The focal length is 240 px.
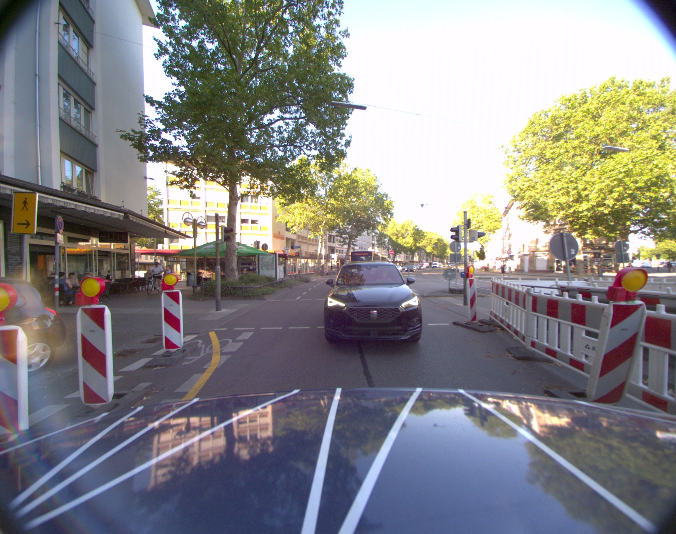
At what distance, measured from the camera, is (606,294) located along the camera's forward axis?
5231 millimetres

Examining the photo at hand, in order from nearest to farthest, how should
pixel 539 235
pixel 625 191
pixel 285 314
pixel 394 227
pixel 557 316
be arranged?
pixel 557 316 < pixel 285 314 < pixel 625 191 < pixel 539 235 < pixel 394 227

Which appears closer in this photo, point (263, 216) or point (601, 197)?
point (601, 197)

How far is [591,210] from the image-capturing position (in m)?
25.7

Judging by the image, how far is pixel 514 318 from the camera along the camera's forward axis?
431 centimetres

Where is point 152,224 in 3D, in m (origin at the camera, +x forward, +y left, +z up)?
(11.23, 8.86, 2.14)

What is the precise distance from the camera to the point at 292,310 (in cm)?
881

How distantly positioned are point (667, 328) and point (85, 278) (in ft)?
51.7

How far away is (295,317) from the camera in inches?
302

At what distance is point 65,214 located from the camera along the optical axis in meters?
8.62

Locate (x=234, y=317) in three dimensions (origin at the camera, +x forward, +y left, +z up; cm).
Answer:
(783, 345, -158)

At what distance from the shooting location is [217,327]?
6626 mm

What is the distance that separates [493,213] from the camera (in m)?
50.1

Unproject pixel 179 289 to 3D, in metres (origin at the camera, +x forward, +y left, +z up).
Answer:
(17.51, 11.77, -1.43)

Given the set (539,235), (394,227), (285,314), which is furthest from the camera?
(394,227)

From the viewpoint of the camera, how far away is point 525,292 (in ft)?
18.8

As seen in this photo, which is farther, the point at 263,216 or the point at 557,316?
the point at 263,216

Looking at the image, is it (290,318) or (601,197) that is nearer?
(290,318)

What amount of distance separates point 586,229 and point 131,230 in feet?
142

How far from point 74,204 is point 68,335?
7832 millimetres

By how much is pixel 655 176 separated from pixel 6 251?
43.7 meters

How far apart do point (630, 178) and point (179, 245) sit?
51.0m

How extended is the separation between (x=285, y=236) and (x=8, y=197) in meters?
31.4
